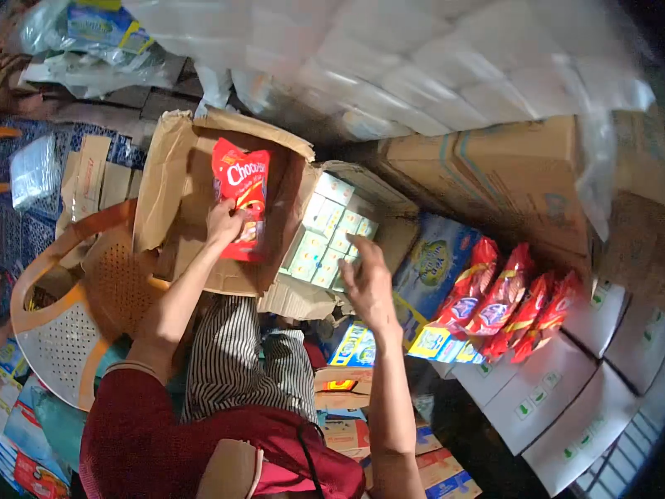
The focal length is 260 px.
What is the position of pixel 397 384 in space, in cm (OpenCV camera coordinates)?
(9.2, 18.4, 30.9)

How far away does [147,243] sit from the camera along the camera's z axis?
489mm

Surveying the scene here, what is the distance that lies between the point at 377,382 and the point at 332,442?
1.130m

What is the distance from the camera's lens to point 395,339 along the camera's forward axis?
0.326m

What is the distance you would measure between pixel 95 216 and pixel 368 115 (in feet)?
2.857

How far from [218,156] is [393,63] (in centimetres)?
36.4

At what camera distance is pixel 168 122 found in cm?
38.0

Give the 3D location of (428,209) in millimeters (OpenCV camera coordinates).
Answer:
(284, -116, 716)

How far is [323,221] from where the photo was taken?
80.9 cm

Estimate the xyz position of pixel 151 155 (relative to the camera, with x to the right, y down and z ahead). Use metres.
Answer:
(-0.358, -0.190, 0.393)

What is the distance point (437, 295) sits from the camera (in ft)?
2.070

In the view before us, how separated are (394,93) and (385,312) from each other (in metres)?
0.325

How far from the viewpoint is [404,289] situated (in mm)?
739

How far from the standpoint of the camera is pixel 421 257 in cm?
72.5

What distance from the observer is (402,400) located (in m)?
0.303

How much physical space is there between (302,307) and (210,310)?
0.306 meters

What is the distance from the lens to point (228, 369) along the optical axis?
44.3 cm
